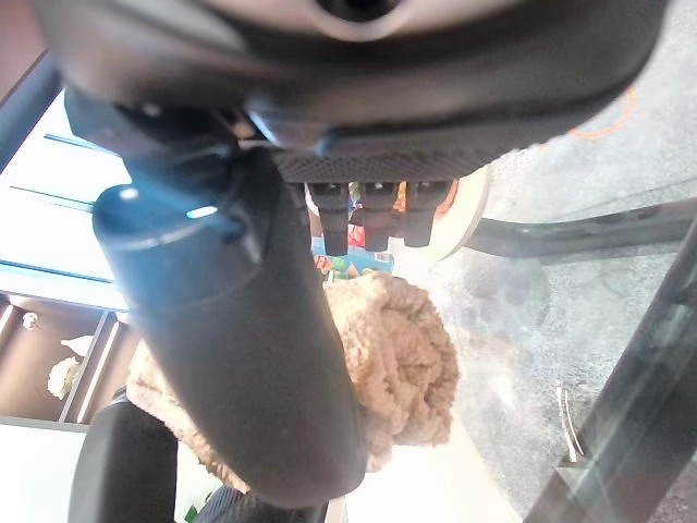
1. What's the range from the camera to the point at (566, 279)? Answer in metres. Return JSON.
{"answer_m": 0.667}
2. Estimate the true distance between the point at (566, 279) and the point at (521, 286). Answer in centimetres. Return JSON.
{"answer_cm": 11.1}
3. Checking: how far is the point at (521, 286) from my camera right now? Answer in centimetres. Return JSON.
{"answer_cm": 77.1}
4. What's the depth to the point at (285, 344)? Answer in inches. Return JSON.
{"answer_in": 2.8}
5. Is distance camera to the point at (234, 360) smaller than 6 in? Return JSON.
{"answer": true}
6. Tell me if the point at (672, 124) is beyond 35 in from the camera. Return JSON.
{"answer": false}
